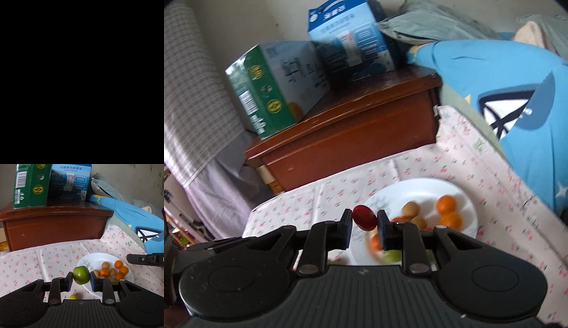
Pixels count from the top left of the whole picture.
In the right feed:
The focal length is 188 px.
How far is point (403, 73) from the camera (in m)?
0.396
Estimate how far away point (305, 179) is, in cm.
47.6
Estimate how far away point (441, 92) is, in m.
0.348
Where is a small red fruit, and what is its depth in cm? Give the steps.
Position in the image: (365, 217)
Opposite edges: (354, 207), (374, 228)
Size in pixels = sqrt((374 - 354)^2 + (228 - 207)^2) = 29 px
Physical size ≈ 2.2 cm
Distance = focal length * physical size / size in pixels = 188 * 2.2 / 29 = 14.3 cm
